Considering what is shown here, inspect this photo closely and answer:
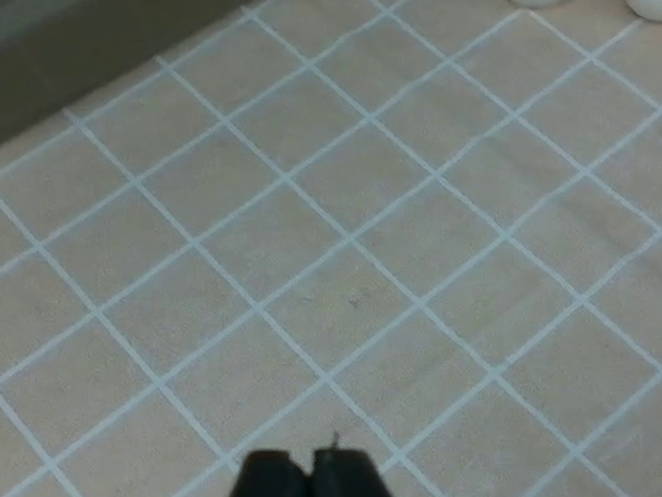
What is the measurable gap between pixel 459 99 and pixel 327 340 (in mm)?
131

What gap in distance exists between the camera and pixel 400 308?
1.391 ft

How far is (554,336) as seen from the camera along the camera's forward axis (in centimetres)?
42.0

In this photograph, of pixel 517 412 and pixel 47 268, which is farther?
pixel 47 268

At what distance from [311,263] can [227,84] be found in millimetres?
98

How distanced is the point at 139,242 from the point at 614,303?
185 mm

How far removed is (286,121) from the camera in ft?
1.55

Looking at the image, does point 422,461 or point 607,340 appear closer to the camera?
point 422,461

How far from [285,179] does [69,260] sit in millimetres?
93

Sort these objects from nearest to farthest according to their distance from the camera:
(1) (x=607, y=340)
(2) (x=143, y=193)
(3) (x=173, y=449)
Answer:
(3) (x=173, y=449) → (1) (x=607, y=340) → (2) (x=143, y=193)

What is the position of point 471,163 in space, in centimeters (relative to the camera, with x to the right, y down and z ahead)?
(5.8, -3.5, 46.2)

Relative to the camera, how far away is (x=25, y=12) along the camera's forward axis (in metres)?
0.38

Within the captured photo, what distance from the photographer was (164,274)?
43.0cm

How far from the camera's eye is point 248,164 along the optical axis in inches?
18.07

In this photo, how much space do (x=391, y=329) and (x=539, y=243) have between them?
0.234ft

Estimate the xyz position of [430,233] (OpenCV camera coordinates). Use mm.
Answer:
(40, -6, 443)

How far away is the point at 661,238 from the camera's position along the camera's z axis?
444mm

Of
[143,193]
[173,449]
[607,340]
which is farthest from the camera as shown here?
[143,193]

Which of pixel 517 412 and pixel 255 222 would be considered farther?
pixel 255 222

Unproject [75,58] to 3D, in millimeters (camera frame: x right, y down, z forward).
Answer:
(-101, -75, 438)

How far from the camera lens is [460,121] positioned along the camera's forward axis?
18.65 inches

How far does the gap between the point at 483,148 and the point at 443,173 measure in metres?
0.02

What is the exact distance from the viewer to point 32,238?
0.44 m
